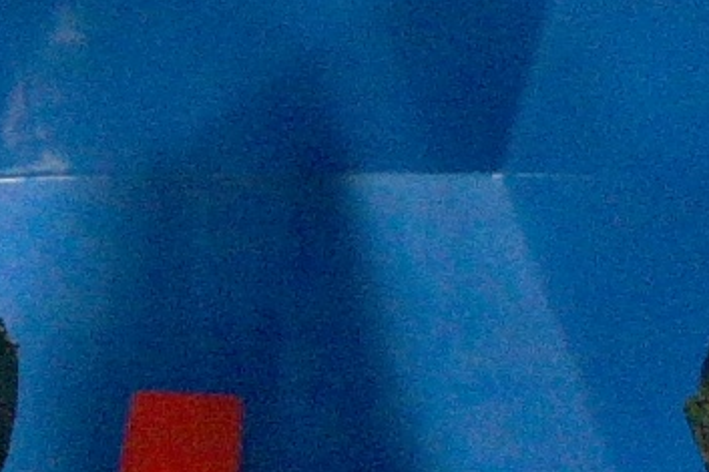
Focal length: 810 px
To bring the fingertips to the block seen at [181, 464], the gripper must move 4.2 centimetres left, 13.2 centimetres down and 9.3 centimetres forward.
